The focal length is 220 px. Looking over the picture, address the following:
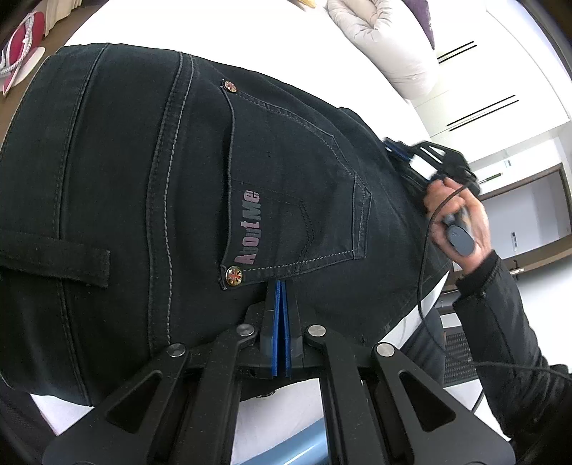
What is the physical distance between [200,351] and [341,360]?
52 millimetres

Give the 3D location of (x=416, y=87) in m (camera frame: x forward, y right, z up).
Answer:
(0.826, 0.719, 0.784)

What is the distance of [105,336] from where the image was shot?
0.08 metres

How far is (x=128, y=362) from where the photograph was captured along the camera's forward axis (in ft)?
0.26

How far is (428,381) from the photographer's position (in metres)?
0.05

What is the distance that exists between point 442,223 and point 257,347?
32.9 cm

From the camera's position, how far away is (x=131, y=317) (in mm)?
87

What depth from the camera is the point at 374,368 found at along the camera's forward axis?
64 mm

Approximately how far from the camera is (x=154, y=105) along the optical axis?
4.20 inches

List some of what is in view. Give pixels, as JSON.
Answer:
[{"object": "white bed", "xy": [250, 39]}]

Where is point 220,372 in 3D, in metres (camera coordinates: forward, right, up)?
(0.058, -0.020, -0.043)

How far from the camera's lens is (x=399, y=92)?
902 mm

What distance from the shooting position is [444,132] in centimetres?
187.1
